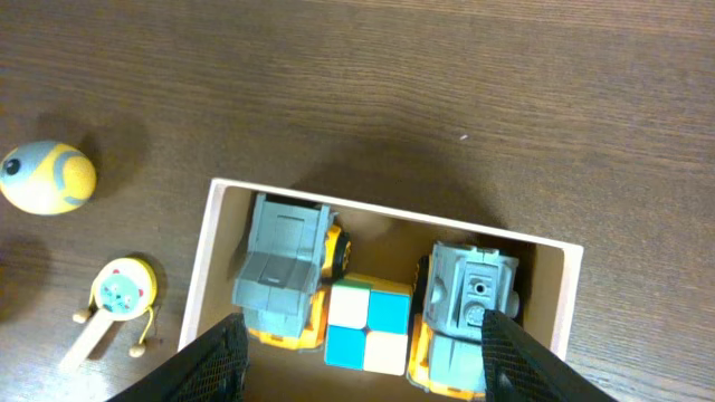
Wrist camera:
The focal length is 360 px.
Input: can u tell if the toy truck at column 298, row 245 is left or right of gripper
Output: left
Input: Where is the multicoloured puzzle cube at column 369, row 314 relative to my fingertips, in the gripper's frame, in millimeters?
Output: right by 9 mm, down by 89 mm, forward by 105 mm
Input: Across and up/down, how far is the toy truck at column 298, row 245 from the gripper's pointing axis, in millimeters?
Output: left by 35 mm, down by 47 mm
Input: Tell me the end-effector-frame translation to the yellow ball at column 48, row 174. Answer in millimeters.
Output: left by 229 mm, down by 23 mm, forward by 177 mm
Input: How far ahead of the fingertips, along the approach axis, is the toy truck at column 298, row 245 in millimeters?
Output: about 120 mm
